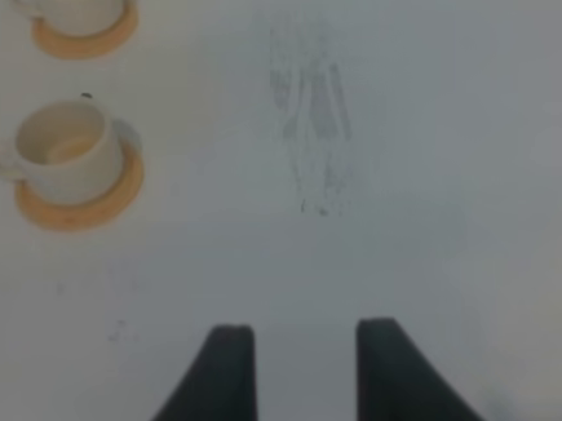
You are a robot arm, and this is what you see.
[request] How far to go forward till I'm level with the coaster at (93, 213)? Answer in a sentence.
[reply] Only counting the approach direction, the coaster at (93, 213) is forward of the fingertip plane by 0.280 metres.
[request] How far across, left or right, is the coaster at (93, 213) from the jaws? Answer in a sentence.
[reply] I need to move sideways to line up with the coaster at (93, 213), and the move is 0.098 metres left.
